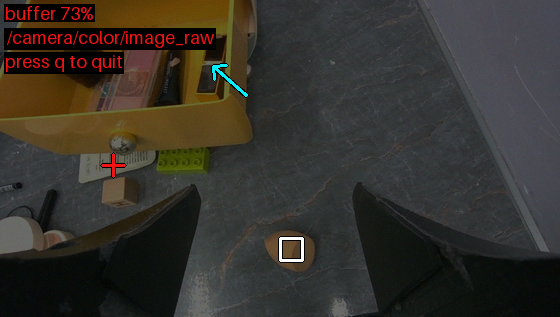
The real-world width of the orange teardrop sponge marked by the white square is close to 3.9 centimetres.
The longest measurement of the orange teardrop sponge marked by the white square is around 5.6 centimetres.
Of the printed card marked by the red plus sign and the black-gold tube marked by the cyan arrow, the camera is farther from the printed card.
